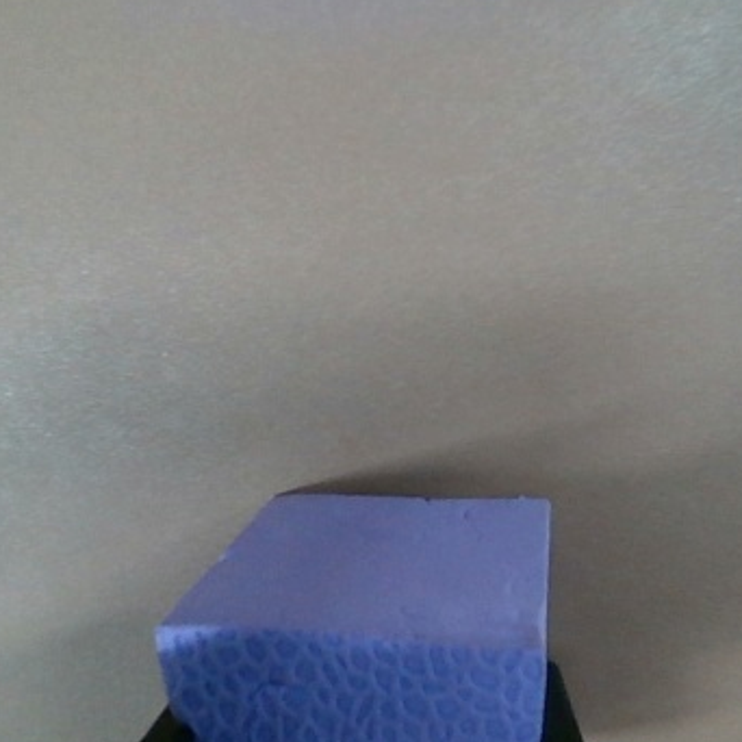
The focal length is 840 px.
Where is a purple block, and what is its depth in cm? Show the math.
Pixel: (354, 660)
Edges: (172, 701), (543, 701)
Size in pixels = 543 - 172 = 371 px
True size ≈ 5.4 cm
Distance from the camera = focal length × true size / size in pixels = 840 × 5.4 / 371 = 12.2 cm
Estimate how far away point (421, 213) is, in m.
0.169
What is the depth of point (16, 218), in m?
0.180
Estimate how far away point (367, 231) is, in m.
0.171
